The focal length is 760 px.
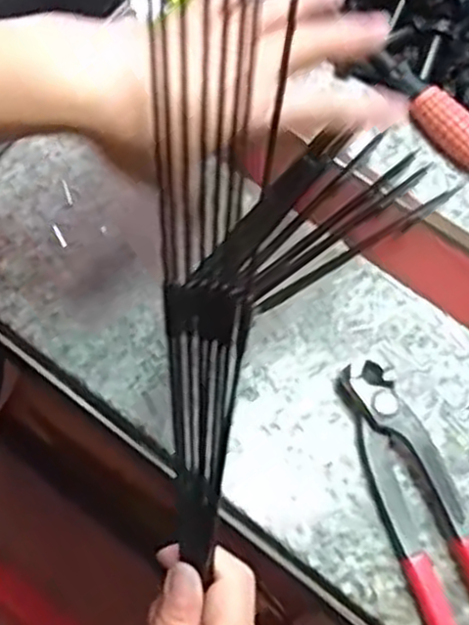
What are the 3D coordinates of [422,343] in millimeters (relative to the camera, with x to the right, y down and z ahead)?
(98, 16, 430)

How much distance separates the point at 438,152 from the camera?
48.1 cm

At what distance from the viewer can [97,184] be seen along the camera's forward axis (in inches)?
17.14

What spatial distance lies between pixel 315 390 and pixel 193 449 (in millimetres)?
105

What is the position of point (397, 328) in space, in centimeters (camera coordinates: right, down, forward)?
(8.5, 0.7, 43.1)

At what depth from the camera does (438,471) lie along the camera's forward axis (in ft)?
1.28

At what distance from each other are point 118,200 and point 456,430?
8.59 inches

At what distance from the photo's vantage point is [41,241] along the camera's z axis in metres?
0.42

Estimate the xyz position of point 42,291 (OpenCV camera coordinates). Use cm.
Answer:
(-10.6, -1.2, 40.6)

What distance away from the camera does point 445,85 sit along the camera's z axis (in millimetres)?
482

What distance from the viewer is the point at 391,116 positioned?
1.197ft

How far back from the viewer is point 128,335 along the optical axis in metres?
0.41

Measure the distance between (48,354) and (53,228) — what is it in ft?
0.25

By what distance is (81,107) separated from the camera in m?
0.28

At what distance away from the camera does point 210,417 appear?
1.044 feet

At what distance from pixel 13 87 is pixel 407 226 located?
241 millimetres
